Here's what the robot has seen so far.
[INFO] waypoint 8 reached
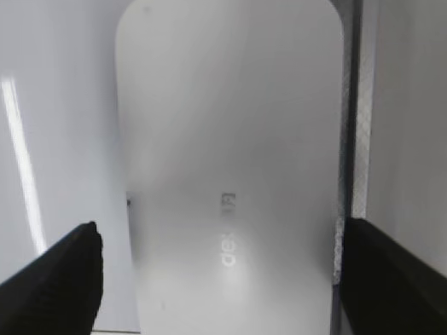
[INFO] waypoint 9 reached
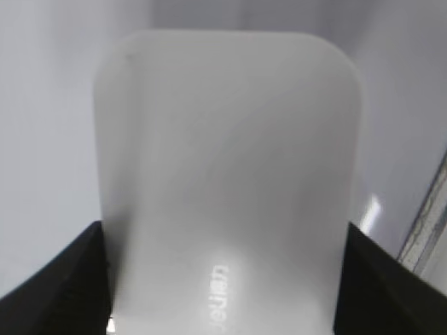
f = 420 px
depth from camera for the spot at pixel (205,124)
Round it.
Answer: 10 centimetres
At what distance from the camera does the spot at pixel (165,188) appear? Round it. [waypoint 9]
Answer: 10 centimetres
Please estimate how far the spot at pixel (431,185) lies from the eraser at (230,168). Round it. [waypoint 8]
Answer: 8 centimetres
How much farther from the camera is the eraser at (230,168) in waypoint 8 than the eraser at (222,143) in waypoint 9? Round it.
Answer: 2 centimetres
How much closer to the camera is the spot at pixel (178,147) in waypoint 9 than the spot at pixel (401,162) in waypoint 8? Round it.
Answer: 5 centimetres
